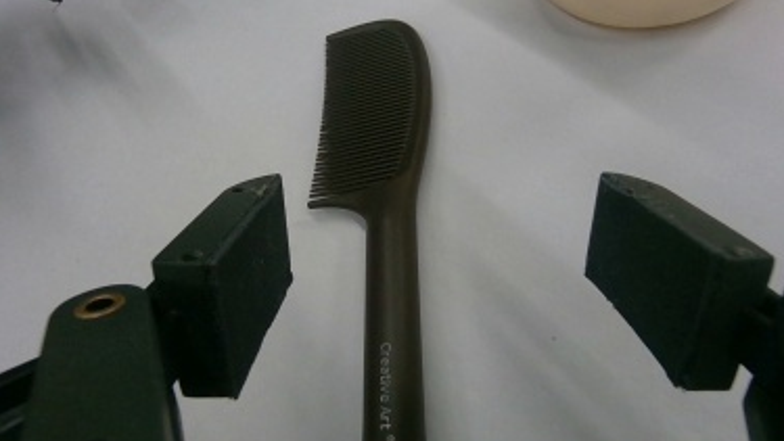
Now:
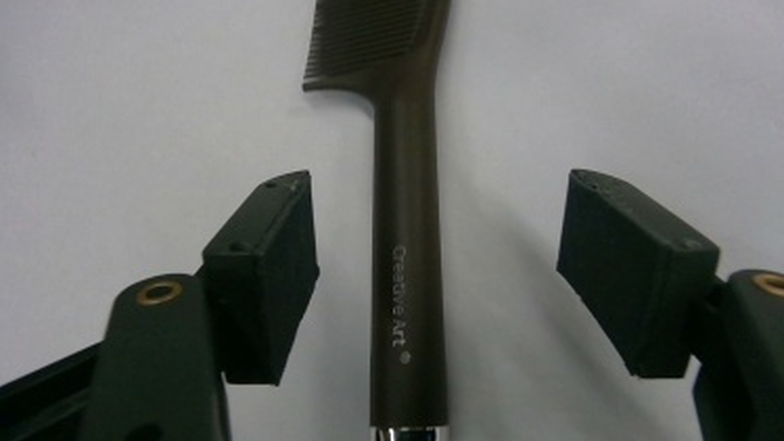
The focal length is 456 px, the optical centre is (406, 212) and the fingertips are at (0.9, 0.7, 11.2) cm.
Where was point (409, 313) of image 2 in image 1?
[394, 401]
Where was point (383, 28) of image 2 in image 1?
[374, 156]
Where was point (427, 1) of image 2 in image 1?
[410, 134]
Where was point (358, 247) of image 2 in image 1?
[353, 340]
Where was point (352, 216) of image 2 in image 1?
[348, 313]
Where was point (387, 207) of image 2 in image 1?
[376, 309]
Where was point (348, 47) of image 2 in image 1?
[346, 171]
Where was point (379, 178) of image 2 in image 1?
[370, 283]
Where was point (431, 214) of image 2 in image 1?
[413, 314]
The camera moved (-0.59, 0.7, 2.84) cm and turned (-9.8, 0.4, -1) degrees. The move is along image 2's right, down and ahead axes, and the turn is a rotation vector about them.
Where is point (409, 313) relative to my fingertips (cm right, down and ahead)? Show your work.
Match in image 1: (394, 401)
Lens distortion: small
Without the rotation = (394, 401) rotated by (9.8, -0.4, 1) degrees = (389, 315)
Disparity in x = 389 - 409 = -20 px
Pixels from centre = 389 - 406 = -17 px
Depth = (focal length * move right - pixels from centre * move ahead) / disparity = (456 * (-0.59) - (-17) * 2.84) / (-20) = (-269.04 - (-48.28)) / (-20) = -220.76 / (-20) = 11.0 cm
Right of the camera = (x - centre x) * depth / focal length = (409 - 406) * 11.0 / 456 = 0.1 cm
Down from the camera = (y - centre y) * depth / focal length = (313 - 212) * 11.0 / 456 = 2.4 cm
Offset = (right, down, depth) - fingertips = (0.1, 2.4, 11.0) - (0.9, 0.7, 11.2) = (-0.8, 1.7, -0.2) cm
Between the fingers? maybe
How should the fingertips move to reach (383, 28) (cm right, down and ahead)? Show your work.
Match in image 1: (374, 156)
Lens distortion: small
Without the rotation = (374, 156) rotated by (9.8, -0.4, 1) degrees = (371, 74)
Disparity in y = 74 - 28 = 46 px
Pixels from centre = 74 - 212 = -138 px
Depth = (focal length * move down - pixels from centre * move ahead) / disparity = (456 * 0.7 - (-138) * 2.84) / 46 = (319.2 - (-391.92)) / 46 = 711.12 / 46 = 15.5 cm
Right of the camera = (x - centre x) * depth / focal length = (383 - 406) * 15.5 / 456 = -0.8 cm
Down from the camera = (y - centre y) * depth / focal length = (28 - 212) * 15.5 / 456 = -6.3 cm
Offset = (right, down, depth) - fingertips = (-0.8, -6.3, 15.5) - (0.9, 0.7, 11.2) = (-1.7, -7.0, 4.3) cm
Between the fingers? no
